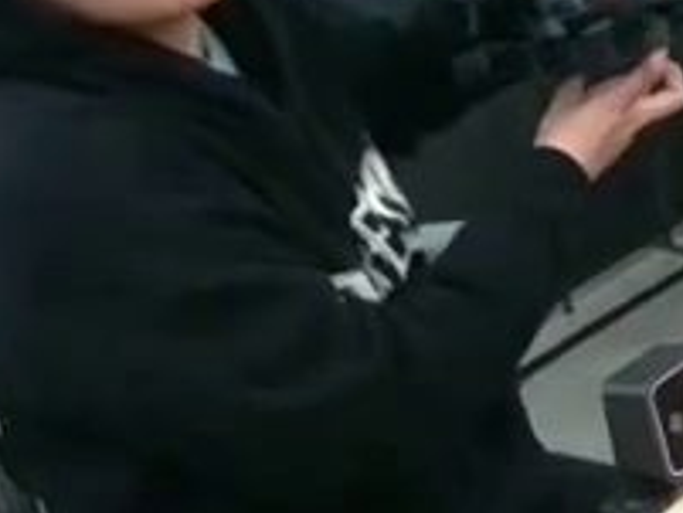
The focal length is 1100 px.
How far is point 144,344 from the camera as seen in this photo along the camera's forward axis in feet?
1.777

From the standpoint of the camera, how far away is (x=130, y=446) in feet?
1.803

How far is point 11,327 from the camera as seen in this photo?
558 millimetres

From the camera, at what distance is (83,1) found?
0.598 m

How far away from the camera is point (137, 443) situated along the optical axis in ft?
1.790

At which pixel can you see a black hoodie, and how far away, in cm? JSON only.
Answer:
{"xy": [174, 297], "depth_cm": 54.4}

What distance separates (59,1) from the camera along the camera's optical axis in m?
0.599

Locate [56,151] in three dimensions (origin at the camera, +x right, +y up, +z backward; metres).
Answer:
(-0.125, 0.046, -0.563)

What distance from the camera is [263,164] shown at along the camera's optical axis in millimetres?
613

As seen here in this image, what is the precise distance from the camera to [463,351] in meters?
0.567

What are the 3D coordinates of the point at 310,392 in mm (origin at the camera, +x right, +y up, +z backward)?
(-12, -65, -535)
